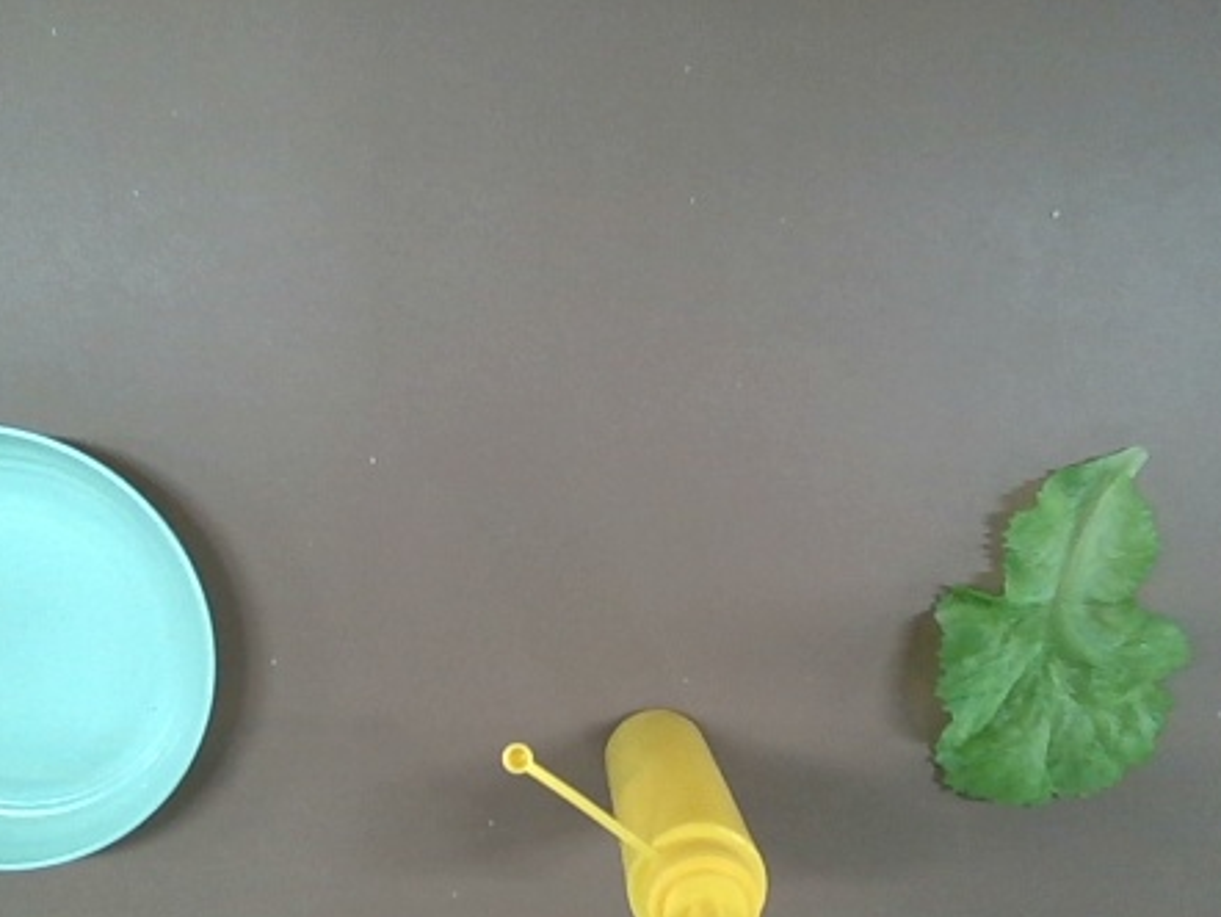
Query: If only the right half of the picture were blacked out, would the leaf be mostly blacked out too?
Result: Yes
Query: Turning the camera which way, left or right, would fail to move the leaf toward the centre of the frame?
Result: Left
